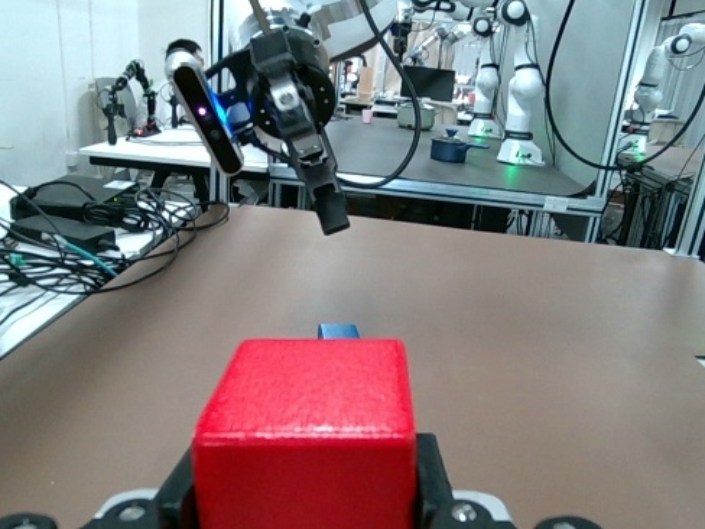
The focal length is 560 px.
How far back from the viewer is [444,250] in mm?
1234

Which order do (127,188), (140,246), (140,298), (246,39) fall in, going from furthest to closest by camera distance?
(127,188)
(140,246)
(140,298)
(246,39)

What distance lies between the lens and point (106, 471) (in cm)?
51.2

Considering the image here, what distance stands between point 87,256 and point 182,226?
0.315m

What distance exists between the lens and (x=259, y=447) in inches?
4.69

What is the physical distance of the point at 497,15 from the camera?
2652mm

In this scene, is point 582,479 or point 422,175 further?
point 422,175

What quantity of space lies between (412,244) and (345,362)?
1123 millimetres

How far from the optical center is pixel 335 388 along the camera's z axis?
13.8 centimetres

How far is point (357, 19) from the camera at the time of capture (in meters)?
0.551

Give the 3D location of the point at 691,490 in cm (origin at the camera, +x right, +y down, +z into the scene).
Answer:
(33.3, 22.2, 55.3)

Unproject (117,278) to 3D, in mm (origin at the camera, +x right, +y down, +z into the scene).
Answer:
(-395, 23, 939)

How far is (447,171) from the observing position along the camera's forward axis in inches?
92.65

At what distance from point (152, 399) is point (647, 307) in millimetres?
859

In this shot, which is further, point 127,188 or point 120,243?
point 127,188

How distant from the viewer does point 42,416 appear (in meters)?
0.580

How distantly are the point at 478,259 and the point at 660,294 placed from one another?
35.4 cm

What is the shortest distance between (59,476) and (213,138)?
13.08 inches

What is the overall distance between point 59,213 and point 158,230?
0.634 ft

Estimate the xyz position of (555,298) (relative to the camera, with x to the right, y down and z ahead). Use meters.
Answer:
(0.368, 0.061, 1.018)

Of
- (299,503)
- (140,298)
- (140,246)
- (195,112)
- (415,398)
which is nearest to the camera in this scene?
(299,503)

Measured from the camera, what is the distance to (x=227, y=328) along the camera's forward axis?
31.50 inches

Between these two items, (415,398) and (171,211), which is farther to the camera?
(171,211)
